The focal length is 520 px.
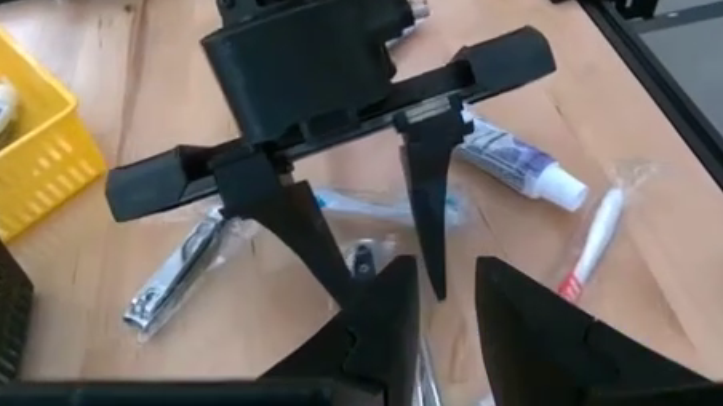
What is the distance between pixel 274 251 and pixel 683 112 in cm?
24.6

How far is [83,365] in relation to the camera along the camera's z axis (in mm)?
260

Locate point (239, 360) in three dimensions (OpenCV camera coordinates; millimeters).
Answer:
(-56, 73, 246)

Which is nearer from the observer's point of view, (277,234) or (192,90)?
(277,234)

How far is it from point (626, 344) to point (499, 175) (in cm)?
21.0

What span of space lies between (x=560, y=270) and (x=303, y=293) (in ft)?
0.415

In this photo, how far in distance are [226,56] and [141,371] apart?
0.172 m

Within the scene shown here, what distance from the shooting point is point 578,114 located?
29.9cm

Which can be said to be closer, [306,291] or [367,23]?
[367,23]

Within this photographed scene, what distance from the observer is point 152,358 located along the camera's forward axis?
0.255 metres

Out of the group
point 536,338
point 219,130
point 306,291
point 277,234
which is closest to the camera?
point 536,338

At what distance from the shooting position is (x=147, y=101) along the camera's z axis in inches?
14.62

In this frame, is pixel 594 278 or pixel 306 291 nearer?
pixel 594 278

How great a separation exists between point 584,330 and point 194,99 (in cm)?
34.0

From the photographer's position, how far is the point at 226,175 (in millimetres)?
200

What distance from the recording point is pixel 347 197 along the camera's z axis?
278 millimetres

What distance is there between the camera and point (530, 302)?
0.263 feet

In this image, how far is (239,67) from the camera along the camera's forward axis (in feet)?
0.489

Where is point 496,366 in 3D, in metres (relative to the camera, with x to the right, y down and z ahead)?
(0.023, 0.028, 0.089)

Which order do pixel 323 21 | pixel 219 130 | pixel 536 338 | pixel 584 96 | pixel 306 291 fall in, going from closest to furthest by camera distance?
pixel 536 338
pixel 323 21
pixel 306 291
pixel 584 96
pixel 219 130

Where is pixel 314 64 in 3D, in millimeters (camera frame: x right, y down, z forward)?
(-13, -40, 151)

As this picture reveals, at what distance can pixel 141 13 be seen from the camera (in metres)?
0.442

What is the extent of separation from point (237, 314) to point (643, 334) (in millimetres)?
189
